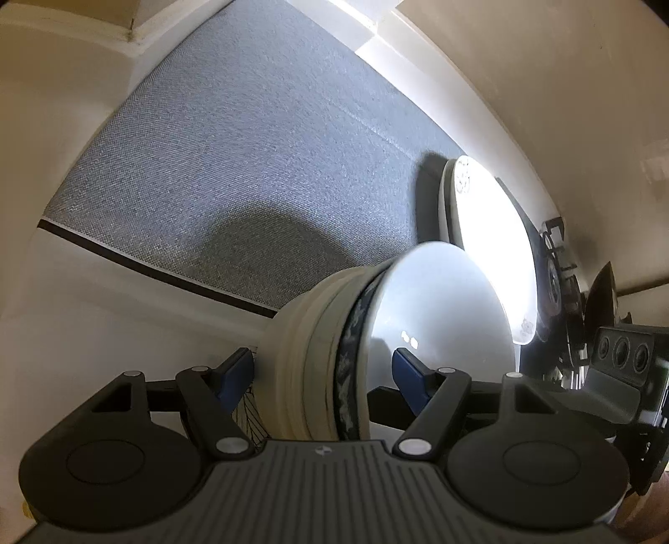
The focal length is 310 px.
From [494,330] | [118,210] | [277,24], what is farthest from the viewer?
[277,24]

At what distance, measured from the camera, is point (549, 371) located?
0.474 meters

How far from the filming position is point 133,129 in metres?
0.144

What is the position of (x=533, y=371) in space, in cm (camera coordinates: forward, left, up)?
(41.9, -34.0, -16.1)

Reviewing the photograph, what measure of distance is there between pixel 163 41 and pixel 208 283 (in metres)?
0.157

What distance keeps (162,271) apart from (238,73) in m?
0.169

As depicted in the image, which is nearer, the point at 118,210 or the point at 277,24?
the point at 118,210

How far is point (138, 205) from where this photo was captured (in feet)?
0.461

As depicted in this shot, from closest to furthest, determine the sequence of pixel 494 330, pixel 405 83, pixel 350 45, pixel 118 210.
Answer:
pixel 118 210
pixel 494 330
pixel 350 45
pixel 405 83

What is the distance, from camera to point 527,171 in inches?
21.69

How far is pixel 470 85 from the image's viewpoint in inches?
16.70

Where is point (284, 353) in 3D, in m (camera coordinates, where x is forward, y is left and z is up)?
(0.123, 0.019, -0.032)

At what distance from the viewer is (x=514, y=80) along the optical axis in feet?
1.278

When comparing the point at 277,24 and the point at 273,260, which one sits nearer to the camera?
the point at 273,260

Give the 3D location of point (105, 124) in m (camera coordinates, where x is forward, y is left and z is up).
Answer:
(0.134, 0.136, 0.091)

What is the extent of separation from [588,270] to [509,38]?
0.817 metres

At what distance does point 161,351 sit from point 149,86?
16.8 centimetres

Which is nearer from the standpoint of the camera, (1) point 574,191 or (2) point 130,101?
(2) point 130,101

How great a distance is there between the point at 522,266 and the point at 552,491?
421 mm

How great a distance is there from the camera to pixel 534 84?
1.251ft

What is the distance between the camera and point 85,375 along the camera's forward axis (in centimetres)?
10.5

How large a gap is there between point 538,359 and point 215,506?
566 mm

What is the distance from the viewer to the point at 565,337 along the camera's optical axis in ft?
1.982
